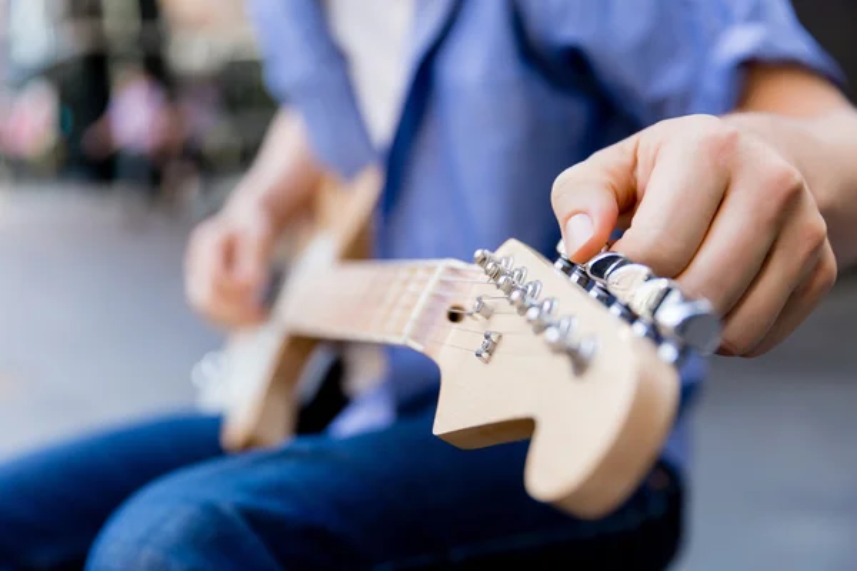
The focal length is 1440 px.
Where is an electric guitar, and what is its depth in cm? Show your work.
Location: (486, 350)
Edge pixels: (237, 333), (679, 388)
Span in pixels = √((679 - 237)² + (388 - 333)²) = 445 px
Real span ≈ 32.0 cm
Distance = focal length × real span / span in pixels = 1440 × 32.0 / 445 = 103.6 cm
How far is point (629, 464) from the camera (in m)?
0.88
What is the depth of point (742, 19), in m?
1.37
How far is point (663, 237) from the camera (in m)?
0.98
